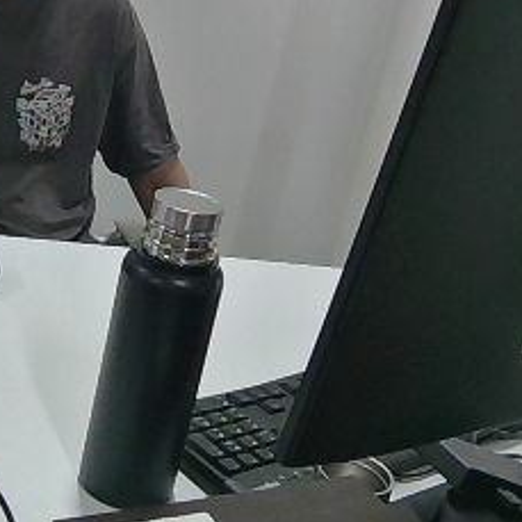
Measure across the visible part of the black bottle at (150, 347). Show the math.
Real span ≈ 6.8 cm
Endpoints: (107, 337), (204, 360)
Span in pixels = √((204 - 107)² + (360 - 337)²) = 100 px
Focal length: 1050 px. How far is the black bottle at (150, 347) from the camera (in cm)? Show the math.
Depth = focal length · real span / span in pixels = 1050 · 6.8 / 100 = 71.4 cm
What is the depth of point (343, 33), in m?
2.19
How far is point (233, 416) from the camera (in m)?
0.86
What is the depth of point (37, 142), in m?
1.39
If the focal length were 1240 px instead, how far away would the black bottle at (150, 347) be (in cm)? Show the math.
Depth = focal length · real span / span in pixels = 1240 · 6.8 / 100 = 84.3 cm
